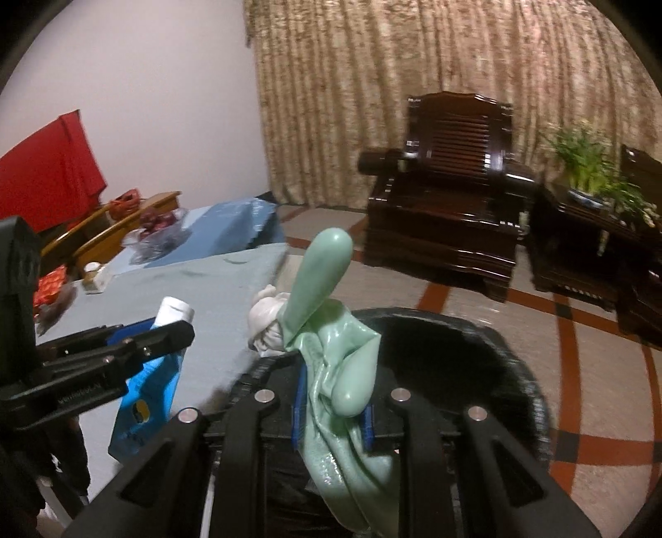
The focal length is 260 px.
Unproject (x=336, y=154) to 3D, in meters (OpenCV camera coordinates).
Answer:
(0.044, -1.118, 2.025)

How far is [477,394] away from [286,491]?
252 mm

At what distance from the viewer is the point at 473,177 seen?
129.3cm

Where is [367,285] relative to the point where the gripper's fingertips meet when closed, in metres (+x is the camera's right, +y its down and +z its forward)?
(0.180, -0.020, 1.143)

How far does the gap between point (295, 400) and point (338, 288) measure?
121.2cm

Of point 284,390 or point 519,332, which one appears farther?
point 519,332

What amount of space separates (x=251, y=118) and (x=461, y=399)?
2.734 m

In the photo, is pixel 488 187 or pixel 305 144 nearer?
pixel 488 187

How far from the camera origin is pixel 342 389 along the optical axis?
0.268ft

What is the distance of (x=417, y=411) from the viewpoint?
0.070 metres

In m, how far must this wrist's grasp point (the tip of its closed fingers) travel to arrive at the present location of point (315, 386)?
0.034

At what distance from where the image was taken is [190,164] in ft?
5.690

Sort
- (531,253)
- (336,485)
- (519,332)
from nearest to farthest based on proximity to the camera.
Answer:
(336,485)
(519,332)
(531,253)

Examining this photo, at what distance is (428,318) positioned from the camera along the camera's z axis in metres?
0.305

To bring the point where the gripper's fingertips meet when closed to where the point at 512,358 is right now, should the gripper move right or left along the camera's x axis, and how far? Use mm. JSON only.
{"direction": "right", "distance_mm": 206}

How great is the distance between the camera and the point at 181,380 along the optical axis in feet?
0.957

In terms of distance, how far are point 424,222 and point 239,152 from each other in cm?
193.6

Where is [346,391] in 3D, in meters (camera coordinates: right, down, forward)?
(0.005, 0.037, 0.080)

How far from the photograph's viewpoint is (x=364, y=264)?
4.726ft

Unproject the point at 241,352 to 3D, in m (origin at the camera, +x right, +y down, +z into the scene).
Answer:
(-0.114, 0.090, 0.303)

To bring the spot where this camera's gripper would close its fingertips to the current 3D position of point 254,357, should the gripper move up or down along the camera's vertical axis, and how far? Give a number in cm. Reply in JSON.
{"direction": "down", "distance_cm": 6.1}

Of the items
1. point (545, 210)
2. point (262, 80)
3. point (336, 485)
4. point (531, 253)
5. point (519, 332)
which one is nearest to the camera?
point (336, 485)

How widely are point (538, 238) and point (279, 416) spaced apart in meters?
1.673

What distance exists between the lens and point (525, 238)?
1.387 m

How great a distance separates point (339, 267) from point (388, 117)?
2.033m

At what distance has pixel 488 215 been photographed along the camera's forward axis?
101.1 cm
